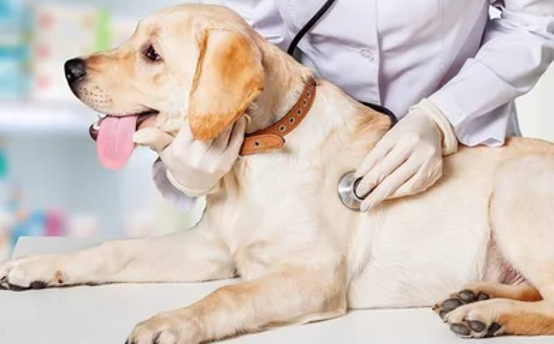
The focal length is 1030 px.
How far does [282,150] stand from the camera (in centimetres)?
126

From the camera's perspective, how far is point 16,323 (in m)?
1.14

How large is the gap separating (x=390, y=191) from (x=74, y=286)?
0.42 meters

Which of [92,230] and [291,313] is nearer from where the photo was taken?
[291,313]

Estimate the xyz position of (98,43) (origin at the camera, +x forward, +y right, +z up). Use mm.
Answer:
(2842, -491, 355)

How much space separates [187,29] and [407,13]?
1.14 feet

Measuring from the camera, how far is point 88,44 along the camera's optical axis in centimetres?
284

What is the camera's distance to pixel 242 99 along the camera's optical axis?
3.71 feet

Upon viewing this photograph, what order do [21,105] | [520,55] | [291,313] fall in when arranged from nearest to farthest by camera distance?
1. [291,313]
2. [520,55]
3. [21,105]

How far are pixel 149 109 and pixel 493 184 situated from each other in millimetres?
431

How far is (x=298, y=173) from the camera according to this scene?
1250 millimetres

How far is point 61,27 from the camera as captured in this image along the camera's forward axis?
2802mm

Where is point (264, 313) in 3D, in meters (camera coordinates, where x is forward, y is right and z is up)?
(1.13, -0.01, -0.15)

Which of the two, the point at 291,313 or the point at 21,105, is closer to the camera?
the point at 291,313

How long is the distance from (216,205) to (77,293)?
0.21m

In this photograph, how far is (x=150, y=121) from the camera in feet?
4.06

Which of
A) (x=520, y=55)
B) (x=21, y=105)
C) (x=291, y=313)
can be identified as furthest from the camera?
(x=21, y=105)

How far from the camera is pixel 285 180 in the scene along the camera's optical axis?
1248 mm

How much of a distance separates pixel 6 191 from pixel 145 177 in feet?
1.57

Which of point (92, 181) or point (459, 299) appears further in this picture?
point (92, 181)

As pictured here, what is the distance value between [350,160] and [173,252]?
277 mm

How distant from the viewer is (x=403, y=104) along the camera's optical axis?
5.11 ft

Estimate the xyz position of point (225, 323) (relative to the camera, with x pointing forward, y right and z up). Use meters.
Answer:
(1.10, -0.05, -0.16)
